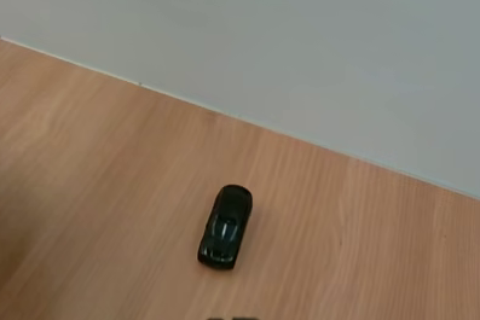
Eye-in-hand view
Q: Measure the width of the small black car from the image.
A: ~28 mm.
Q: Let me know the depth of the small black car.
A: ~338 mm.
